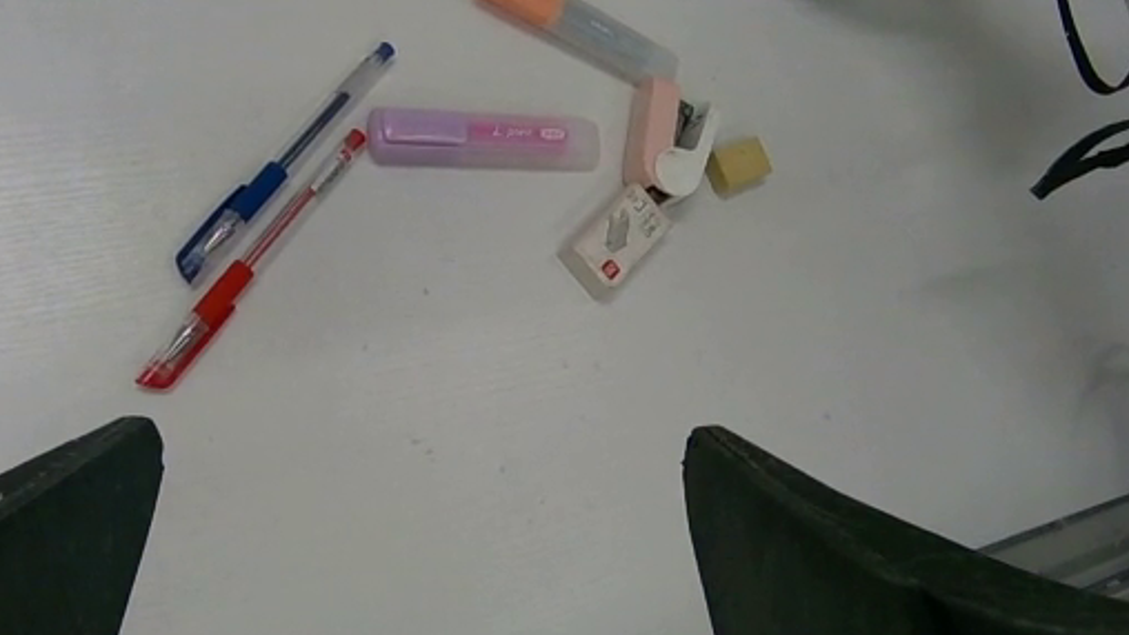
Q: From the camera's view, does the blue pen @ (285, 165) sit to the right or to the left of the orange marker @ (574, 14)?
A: left
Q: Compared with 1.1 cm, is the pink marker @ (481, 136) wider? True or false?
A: true
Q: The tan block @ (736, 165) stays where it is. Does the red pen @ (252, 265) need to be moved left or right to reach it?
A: right
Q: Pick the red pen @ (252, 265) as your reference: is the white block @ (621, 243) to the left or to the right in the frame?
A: right
